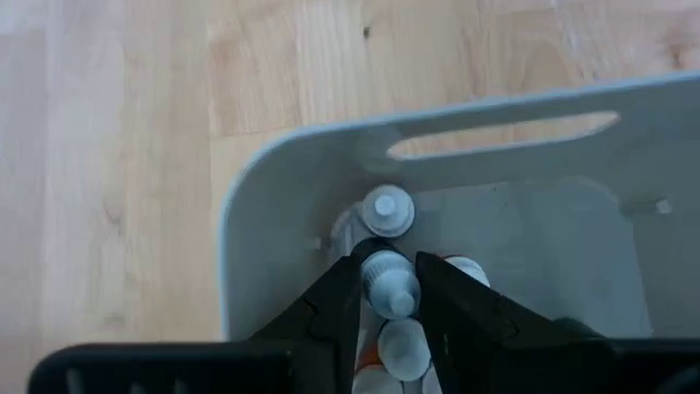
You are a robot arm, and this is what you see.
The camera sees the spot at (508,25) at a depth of fifteen centimetres.
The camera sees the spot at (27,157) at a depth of eighteen centimetres.
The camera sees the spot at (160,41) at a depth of seventeen centimetres.
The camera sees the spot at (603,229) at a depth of thirteen centimetres.
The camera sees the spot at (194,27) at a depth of seventeen centimetres.
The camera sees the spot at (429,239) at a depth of thirteen centimetres.
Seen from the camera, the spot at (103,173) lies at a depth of seventeen centimetres.
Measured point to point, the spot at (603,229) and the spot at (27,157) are twenty-six centimetres apart.
